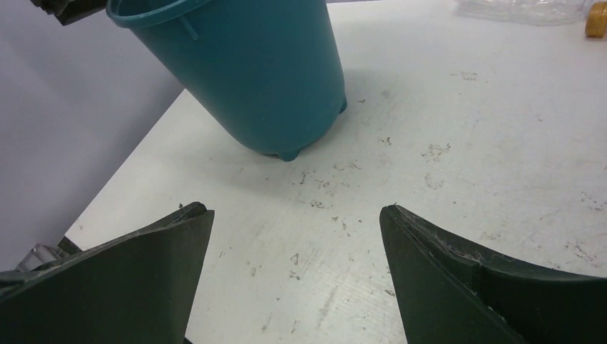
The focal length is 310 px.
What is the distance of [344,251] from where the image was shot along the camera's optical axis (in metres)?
0.376

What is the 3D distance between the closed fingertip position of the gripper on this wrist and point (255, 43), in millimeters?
231

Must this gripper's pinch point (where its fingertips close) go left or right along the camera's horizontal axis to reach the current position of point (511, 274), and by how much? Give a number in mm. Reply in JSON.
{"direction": "right", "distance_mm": 49}

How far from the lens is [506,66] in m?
0.442

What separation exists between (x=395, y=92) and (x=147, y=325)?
47.7 cm

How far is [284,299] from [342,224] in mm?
115

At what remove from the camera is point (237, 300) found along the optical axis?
392 millimetres

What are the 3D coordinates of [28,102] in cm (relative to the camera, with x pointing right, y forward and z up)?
(-47.9, 54.0, 12.1)

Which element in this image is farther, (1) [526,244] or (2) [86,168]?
(2) [86,168]

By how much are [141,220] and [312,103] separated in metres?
0.363

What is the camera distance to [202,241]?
13.9 centimetres

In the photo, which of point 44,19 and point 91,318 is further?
point 44,19

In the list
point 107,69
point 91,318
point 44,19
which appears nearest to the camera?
point 91,318

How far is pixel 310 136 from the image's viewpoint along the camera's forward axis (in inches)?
18.01

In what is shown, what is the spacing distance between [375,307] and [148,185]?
1.518 ft

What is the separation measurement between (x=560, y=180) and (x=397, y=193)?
0.563 feet

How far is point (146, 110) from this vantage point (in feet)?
2.352

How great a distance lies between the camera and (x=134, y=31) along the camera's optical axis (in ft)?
1.039

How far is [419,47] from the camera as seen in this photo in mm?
526

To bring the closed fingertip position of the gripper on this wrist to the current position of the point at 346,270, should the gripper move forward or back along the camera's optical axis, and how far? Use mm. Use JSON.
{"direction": "forward", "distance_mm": 214}

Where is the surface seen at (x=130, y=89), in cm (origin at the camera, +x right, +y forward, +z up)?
(-37.5, 67.8, 18.1)

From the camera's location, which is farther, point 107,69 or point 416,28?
point 107,69

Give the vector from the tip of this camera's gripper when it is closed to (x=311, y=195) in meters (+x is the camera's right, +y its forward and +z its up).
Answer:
(0.018, 0.290, -0.015)

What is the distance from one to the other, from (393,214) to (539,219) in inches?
11.10

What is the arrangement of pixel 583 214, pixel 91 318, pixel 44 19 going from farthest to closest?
1. pixel 44 19
2. pixel 583 214
3. pixel 91 318

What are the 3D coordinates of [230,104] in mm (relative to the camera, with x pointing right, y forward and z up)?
(-88, 387, 83)

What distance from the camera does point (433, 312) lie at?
0.307ft
